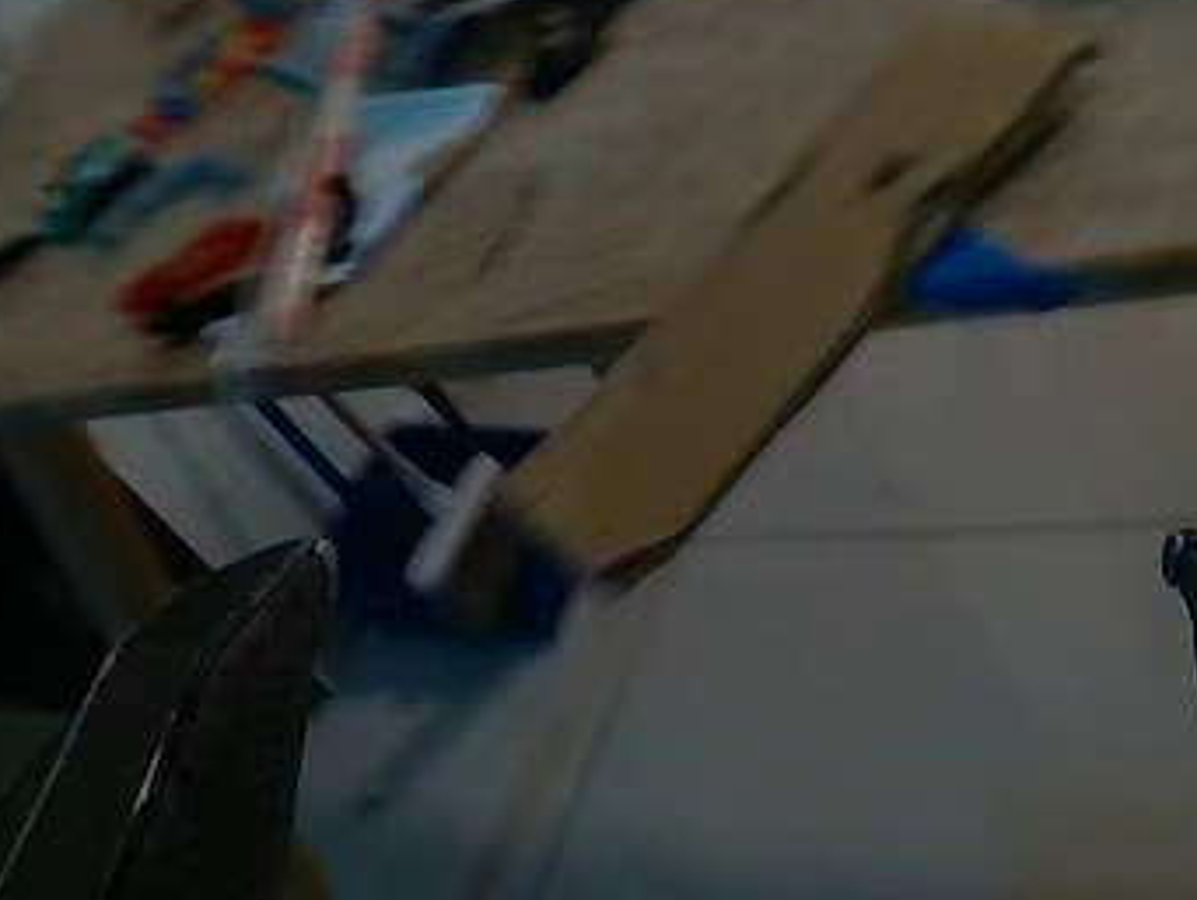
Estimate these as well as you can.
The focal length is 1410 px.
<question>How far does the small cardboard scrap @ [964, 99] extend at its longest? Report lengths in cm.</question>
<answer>15.4 cm.</answer>
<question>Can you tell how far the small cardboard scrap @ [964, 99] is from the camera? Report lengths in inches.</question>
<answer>It's 11.7 in away.</answer>
